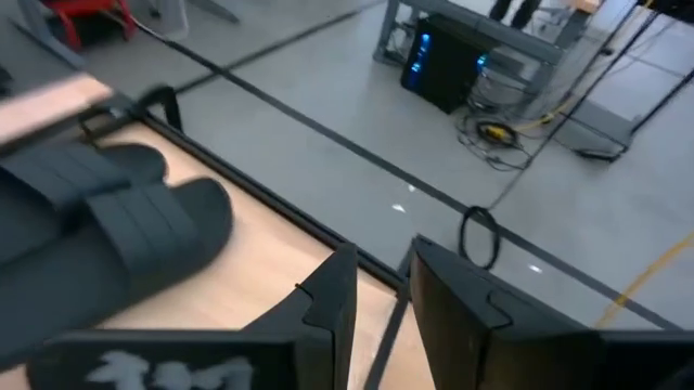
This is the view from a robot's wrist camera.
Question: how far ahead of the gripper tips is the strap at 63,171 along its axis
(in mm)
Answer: approx. 202 mm

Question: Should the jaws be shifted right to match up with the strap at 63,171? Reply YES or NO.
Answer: NO

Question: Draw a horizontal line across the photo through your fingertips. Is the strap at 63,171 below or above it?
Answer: above

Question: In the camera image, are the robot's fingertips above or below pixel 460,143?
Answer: below

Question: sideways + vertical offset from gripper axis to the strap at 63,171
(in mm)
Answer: left by 268 mm, down by 32 mm

